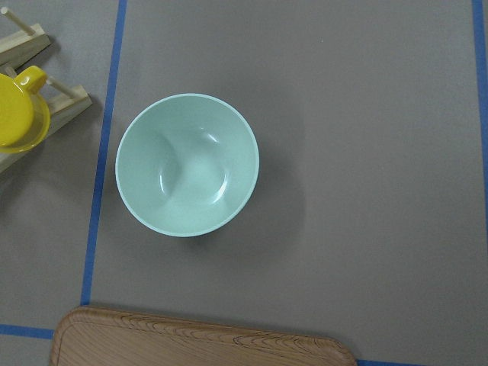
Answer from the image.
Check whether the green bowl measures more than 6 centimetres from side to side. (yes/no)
Yes.
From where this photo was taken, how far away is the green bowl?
About 37.5 centimetres.
